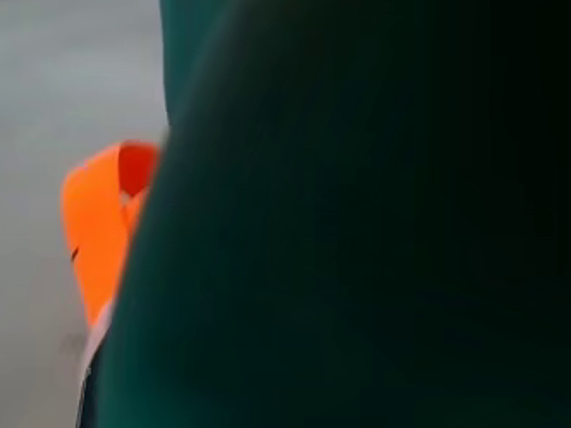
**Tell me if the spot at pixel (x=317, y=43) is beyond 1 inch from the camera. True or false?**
true

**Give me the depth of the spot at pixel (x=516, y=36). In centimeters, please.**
6.0 centimeters or so.

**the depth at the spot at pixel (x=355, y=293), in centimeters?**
Maybe 6.5 centimeters.

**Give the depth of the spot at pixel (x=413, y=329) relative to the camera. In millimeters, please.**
Estimated at 66 millimeters.

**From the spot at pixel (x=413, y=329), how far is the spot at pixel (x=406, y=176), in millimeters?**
I get 14 millimeters.

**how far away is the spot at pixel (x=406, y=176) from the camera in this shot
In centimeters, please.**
6.2 centimeters.

